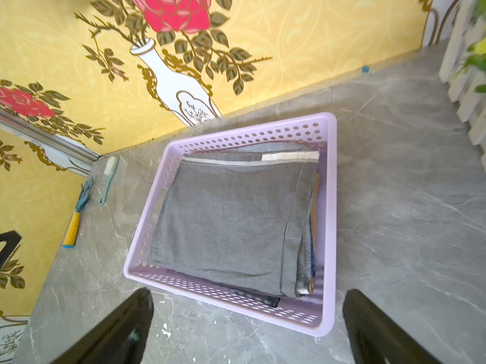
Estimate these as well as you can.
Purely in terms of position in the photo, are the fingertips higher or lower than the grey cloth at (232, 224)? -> lower
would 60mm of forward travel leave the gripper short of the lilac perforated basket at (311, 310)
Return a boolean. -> true
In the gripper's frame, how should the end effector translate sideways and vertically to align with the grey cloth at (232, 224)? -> left 17mm, down 100mm
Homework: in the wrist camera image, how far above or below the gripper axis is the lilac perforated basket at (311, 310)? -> down 178mm
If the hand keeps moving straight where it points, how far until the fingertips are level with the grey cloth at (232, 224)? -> approximately 185mm
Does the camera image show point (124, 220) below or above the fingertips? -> above
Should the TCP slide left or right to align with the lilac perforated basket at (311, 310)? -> right
